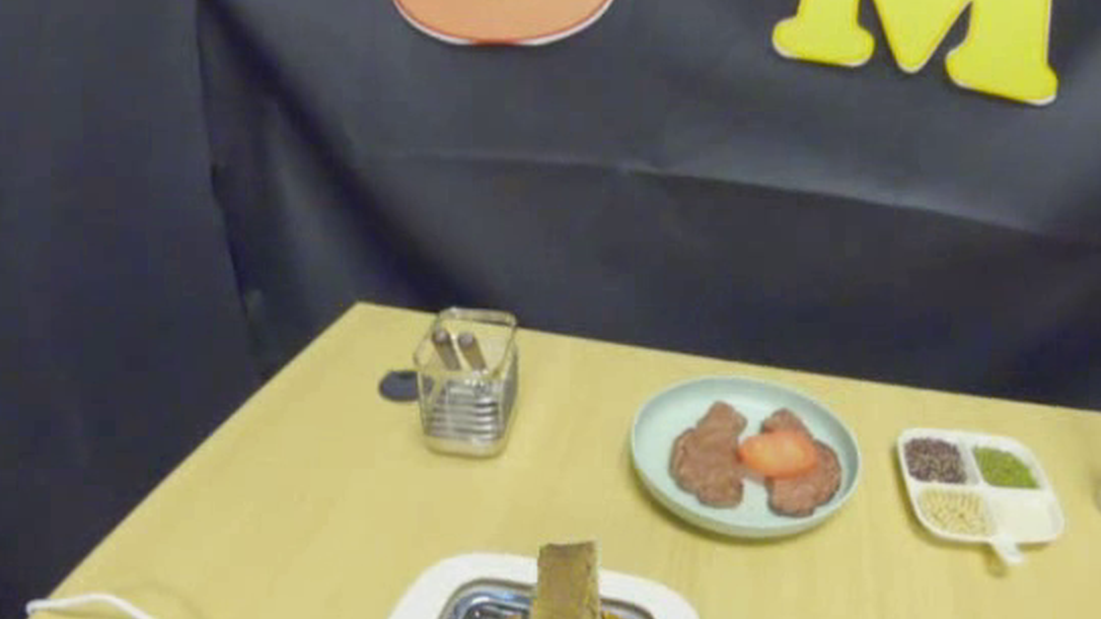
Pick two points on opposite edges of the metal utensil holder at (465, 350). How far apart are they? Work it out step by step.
Actual size ≈ 7.9 cm
Opposite edges: (418, 382), (518, 382)
Apparent size = 518 - 418 = 100 px
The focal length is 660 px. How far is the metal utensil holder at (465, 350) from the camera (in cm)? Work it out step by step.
Distance = focal length × actual size / apparent size = 660 × 7.9 / 100 = 52.1 cm
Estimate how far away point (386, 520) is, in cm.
46.3
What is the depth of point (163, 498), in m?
0.443
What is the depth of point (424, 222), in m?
0.807
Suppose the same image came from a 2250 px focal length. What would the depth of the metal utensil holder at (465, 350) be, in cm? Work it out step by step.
Distance = focal length × actual size / apparent size = 2250 × 7.9 / 100 = 177.8 cm
